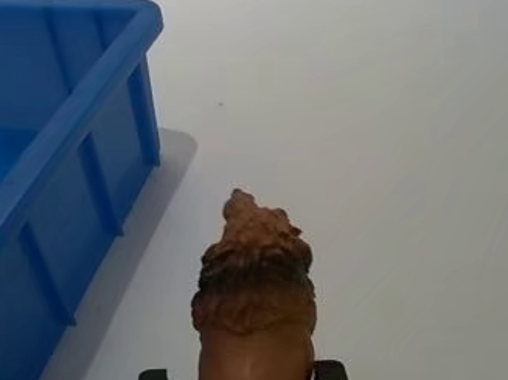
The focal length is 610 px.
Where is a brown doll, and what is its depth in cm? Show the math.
Location: (252, 304)
Opposite edges: (200, 352), (312, 353)
Size in pixels = √((312 − 200)² + (353 − 352)²) = 112 px
Real size ≈ 2.9 cm
Depth = focal length × real size ÷ size in pixels = 610 × 2.9 ÷ 112 = 15.8 cm
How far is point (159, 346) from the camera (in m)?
0.218
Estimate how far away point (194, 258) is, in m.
0.248
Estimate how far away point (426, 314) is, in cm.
22.2
